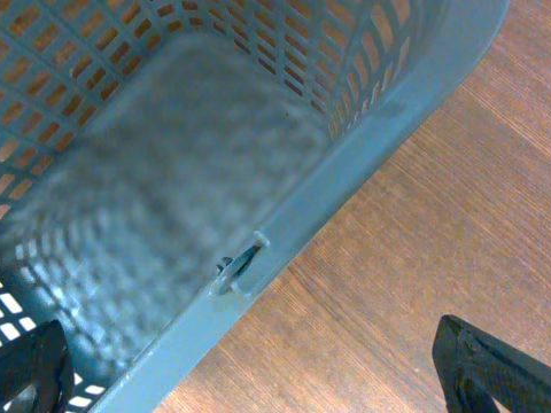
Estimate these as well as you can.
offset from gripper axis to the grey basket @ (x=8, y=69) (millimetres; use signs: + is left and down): [+193, -42]
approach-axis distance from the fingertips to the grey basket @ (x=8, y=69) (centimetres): 24
